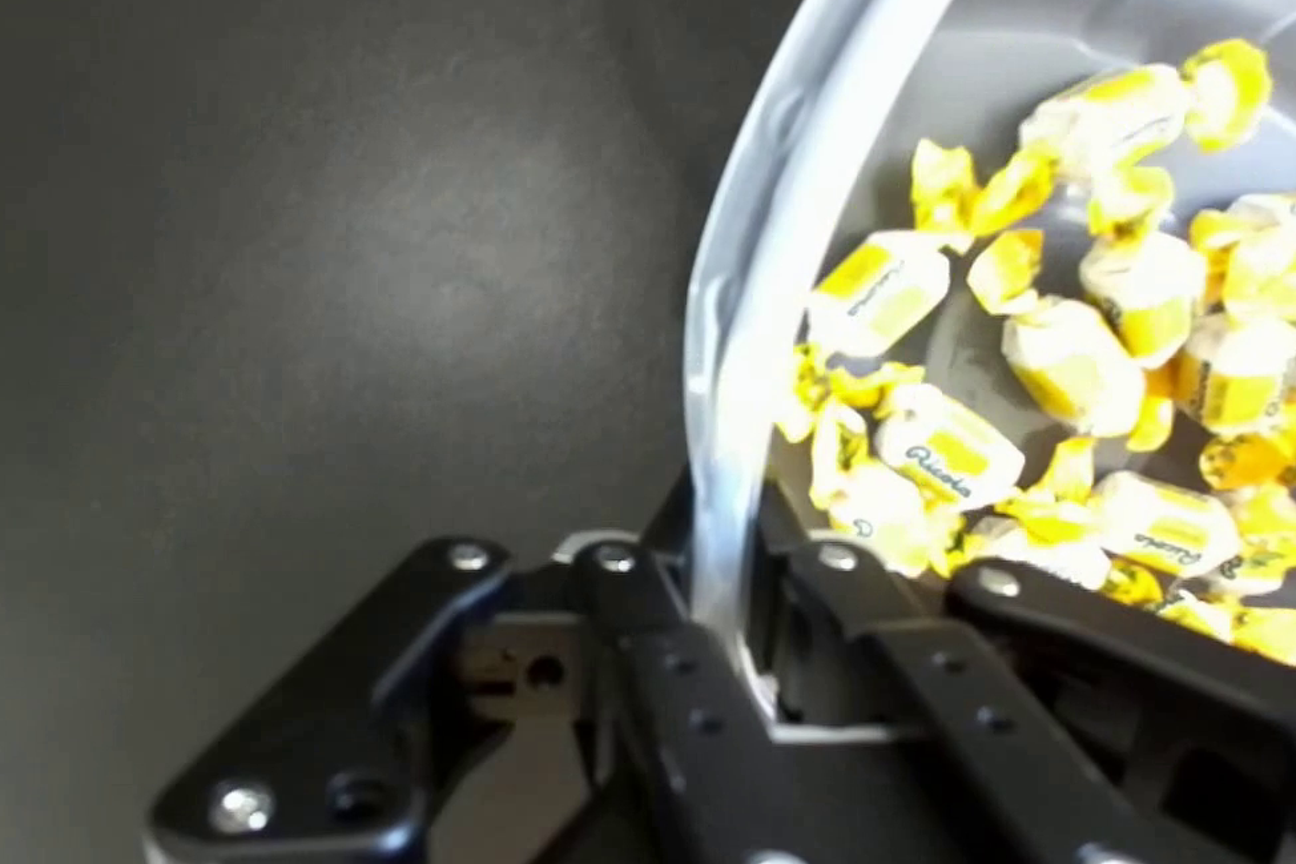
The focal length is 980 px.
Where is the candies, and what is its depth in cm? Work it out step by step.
Location: (1142, 286)
Edge pixels: (1121, 242), (1188, 337)
Size in the image = √((1188 - 1121)² + (337 - 242)²) = 116 px
True size ≈ 2.2 cm
Distance = focal length · true size / size in the image = 980 · 2.2 / 116 = 18.6 cm
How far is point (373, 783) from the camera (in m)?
0.089
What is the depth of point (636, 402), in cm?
24.2
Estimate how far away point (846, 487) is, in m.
0.191
